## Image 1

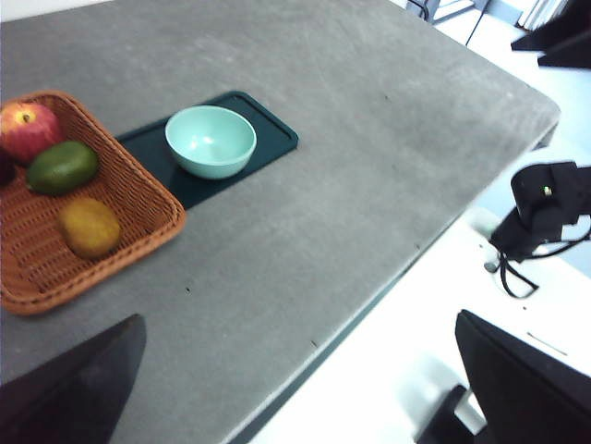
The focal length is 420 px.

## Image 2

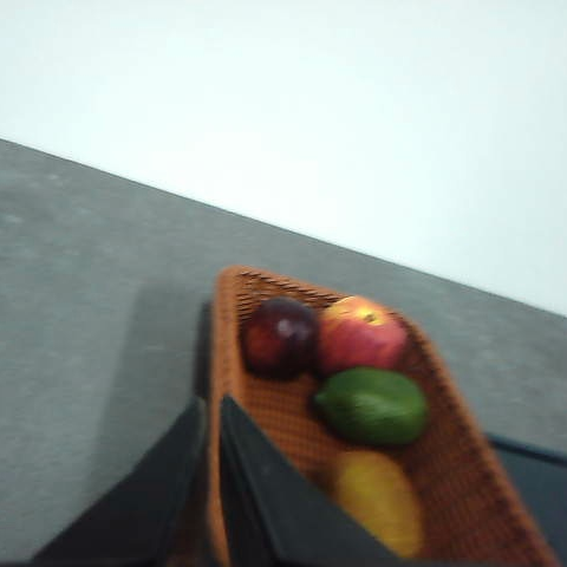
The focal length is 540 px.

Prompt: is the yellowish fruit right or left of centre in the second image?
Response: right

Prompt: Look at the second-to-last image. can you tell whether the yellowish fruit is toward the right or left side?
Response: left

